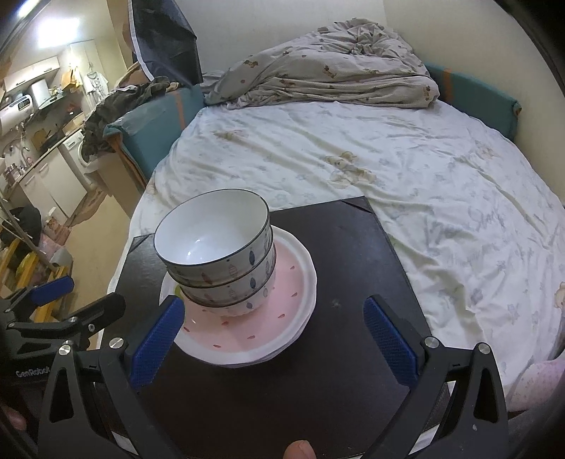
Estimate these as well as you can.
what's the real distance the surface at (x=187, y=206) to the surface at (x=241, y=325)
[inches] Just the number. Answer: 5.8
Does the surface at (x=207, y=400) fall at a range of less than 12 inches from the camera? (yes/no) Answer: Yes.
Which has the lower depth value, the surface at (x=187, y=206) or the surface at (x=132, y=104)? Answer: surface at (x=187, y=206)
